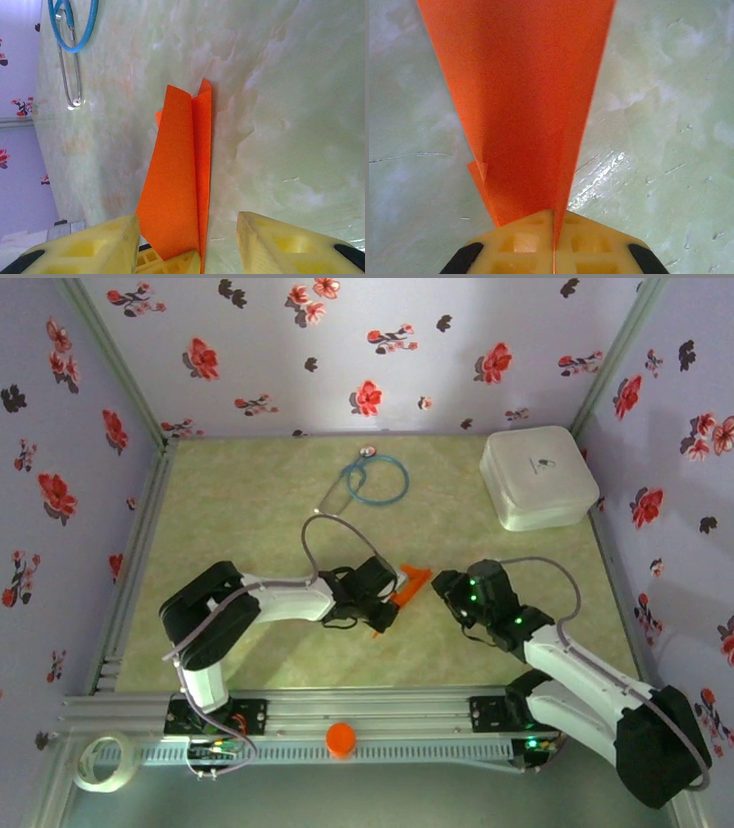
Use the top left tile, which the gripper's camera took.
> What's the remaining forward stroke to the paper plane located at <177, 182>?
~69 mm.
